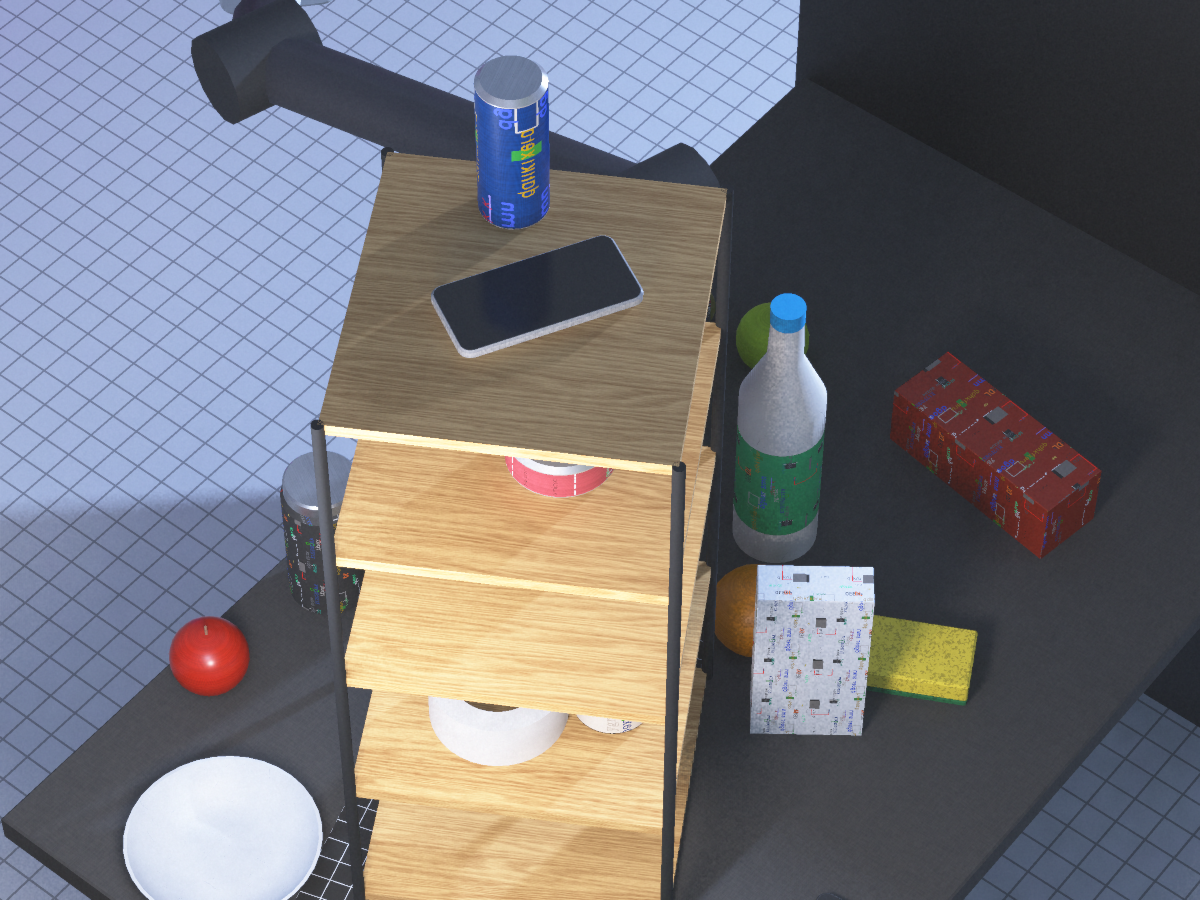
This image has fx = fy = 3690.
> the depth at the phone at <536, 296> (feet)?
8.7
> Looking at this photo, what's the depth of the box at <811, 649> (feet)?
10.1
> the depth at the bottle at <779, 443> (feet)?
10.4
> Is it the sponge at <921, 660> or point <639, 459> that's closer to the camera?
point <639, 459>
> Find the distance between the phone at <536, 296> and the box at <811, 649>. [feet]
1.8
> Point <931, 568> is less than 20 feet from camera, true? Yes or no?
yes
